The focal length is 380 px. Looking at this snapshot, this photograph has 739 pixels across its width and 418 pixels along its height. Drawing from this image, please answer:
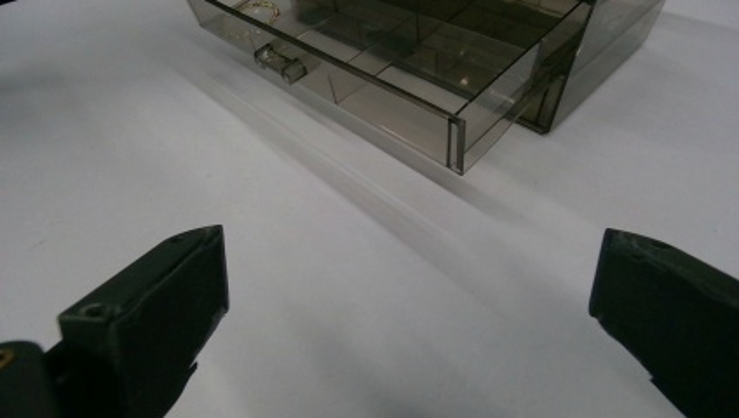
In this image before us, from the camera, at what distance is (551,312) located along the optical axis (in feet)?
0.484

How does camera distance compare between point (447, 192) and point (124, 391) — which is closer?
point (124, 391)

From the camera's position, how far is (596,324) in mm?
143

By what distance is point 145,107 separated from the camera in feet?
0.873

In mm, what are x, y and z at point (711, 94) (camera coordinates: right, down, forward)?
(201, -67, 221)

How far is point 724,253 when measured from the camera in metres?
0.155

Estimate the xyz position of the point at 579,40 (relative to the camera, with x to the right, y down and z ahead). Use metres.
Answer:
(0.098, -0.078, 0.175)

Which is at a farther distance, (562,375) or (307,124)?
(307,124)

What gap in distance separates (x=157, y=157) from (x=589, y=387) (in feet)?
0.806

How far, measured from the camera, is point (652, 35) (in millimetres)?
266

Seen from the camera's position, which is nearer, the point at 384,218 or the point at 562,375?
the point at 562,375

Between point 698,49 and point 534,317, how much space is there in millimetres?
238

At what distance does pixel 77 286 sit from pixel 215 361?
0.084 m

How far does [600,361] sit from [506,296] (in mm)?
38

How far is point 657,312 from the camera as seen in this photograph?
0.066 metres

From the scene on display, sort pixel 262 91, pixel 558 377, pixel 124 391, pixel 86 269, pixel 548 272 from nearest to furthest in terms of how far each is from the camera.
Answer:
pixel 124 391, pixel 558 377, pixel 548 272, pixel 86 269, pixel 262 91

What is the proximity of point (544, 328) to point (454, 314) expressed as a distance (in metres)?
0.034

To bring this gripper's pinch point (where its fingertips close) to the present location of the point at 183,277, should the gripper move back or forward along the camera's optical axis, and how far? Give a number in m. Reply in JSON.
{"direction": "back", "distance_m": 0.047}

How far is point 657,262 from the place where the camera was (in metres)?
0.066

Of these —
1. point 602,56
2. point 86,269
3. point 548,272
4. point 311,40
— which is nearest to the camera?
point 548,272

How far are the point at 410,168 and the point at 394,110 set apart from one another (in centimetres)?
4.7

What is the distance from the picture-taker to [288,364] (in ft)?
0.475

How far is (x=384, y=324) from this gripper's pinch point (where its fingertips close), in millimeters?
56

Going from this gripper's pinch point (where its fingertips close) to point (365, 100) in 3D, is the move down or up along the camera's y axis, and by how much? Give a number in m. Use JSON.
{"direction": "up", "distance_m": 0.057}

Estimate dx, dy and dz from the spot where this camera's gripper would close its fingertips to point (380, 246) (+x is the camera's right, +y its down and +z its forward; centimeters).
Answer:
(-0.3, 1.1, 6.2)

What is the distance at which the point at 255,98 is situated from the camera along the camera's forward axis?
259 millimetres

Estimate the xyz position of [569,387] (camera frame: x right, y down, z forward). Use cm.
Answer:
(6.9, 6.2, 13.0)
